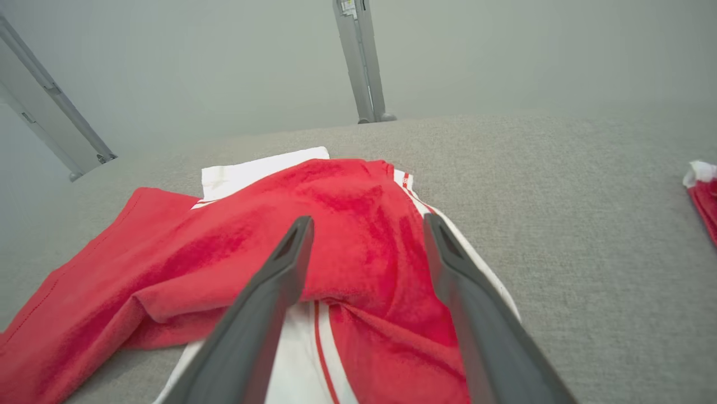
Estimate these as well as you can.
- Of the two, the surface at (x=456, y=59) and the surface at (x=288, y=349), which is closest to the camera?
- The surface at (x=288, y=349)
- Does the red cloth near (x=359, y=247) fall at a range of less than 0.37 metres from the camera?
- Yes
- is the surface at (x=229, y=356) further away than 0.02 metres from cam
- Yes
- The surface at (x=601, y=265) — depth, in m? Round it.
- 0.16 metres
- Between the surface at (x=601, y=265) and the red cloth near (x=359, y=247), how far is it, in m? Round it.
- 0.15 metres
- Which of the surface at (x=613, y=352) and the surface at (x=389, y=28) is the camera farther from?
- The surface at (x=389, y=28)
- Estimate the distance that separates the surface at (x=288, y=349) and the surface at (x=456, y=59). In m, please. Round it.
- 0.64 metres
